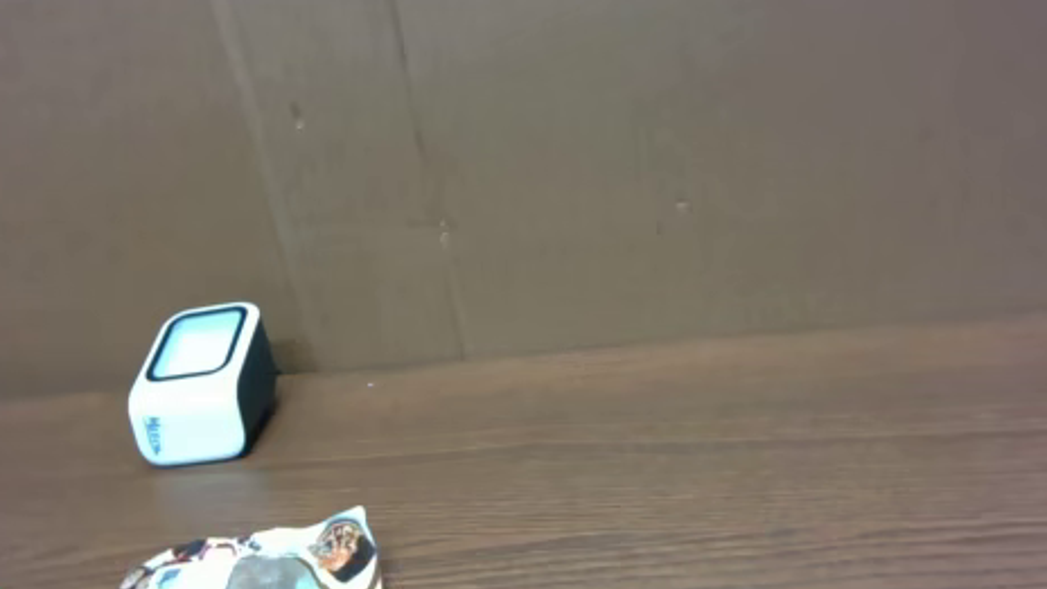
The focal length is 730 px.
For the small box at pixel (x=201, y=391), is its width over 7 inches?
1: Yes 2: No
2

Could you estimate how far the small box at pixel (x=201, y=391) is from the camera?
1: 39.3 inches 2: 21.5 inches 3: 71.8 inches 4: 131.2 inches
2

